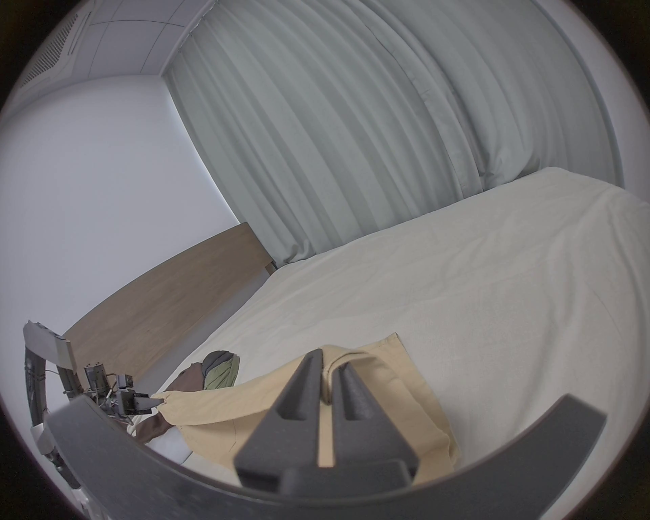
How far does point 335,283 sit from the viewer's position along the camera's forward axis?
659mm

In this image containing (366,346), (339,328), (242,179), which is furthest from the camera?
(242,179)

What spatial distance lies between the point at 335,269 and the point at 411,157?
70.4 cm

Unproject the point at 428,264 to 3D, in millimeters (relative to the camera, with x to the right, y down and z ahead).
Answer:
(291, 12, 449)

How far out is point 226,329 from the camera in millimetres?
759

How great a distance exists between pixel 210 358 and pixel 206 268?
67.4cm

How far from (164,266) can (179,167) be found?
2.642ft

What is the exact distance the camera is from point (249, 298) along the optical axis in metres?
1.044

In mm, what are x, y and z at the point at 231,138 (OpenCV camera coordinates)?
(-676, -883, 1023)

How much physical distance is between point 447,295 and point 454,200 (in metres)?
0.752

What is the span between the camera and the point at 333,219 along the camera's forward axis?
108.4 centimetres

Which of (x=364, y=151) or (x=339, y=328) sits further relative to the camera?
(x=364, y=151)

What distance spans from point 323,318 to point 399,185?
30.55 inches

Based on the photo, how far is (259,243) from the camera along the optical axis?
1.359 m

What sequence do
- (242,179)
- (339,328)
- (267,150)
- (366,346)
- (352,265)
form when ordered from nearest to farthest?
(366,346), (339,328), (352,265), (267,150), (242,179)

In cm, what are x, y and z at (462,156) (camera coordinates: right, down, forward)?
(66.8, -50.2, 62.7)

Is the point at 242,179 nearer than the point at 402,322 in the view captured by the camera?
No

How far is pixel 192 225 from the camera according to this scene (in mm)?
1028

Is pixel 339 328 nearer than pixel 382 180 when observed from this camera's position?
Yes

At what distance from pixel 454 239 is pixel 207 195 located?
1563 mm

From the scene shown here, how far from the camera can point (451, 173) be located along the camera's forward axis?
28.13 inches

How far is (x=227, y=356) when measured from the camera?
0.478 meters

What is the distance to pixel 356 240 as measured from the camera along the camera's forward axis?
1.037 meters
